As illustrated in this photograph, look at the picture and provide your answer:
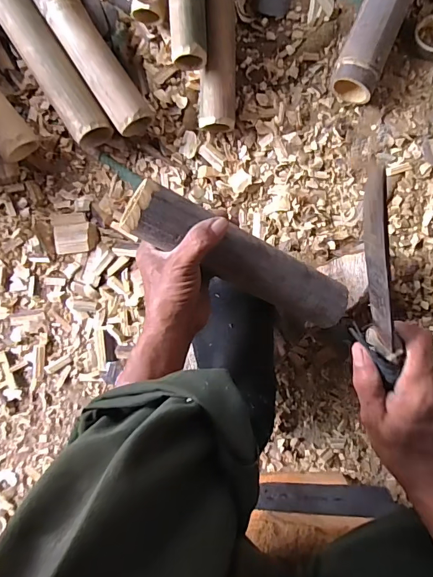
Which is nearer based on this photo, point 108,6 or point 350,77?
point 350,77

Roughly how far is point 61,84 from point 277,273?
0.380 m

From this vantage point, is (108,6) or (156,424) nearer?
(156,424)

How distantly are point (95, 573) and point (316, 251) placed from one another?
18.34 inches

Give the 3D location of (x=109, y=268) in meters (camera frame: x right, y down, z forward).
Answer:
(-0.150, -0.030, 0.582)

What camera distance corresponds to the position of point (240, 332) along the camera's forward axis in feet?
1.565

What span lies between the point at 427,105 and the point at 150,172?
0.407 m

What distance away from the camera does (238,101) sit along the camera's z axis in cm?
55.6

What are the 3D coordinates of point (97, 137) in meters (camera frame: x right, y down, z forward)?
(-0.164, -0.210, 0.559)

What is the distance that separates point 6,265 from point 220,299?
0.325 meters

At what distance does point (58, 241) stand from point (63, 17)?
0.978 ft

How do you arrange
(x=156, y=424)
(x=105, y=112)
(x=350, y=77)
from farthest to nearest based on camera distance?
(x=105, y=112), (x=350, y=77), (x=156, y=424)

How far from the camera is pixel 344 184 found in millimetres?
551

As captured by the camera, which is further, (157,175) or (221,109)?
(157,175)

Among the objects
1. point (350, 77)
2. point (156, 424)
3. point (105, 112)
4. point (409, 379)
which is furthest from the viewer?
point (105, 112)

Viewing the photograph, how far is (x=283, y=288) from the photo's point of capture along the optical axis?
0.436 m

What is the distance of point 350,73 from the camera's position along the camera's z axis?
48.7 centimetres

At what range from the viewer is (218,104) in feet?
1.685

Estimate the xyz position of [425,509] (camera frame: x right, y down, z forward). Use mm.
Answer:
(174, 183, 331)

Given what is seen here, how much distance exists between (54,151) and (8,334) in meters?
0.270

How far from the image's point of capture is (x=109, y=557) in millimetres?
158

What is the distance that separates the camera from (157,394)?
0.277 meters

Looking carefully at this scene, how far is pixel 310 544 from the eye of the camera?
470 mm
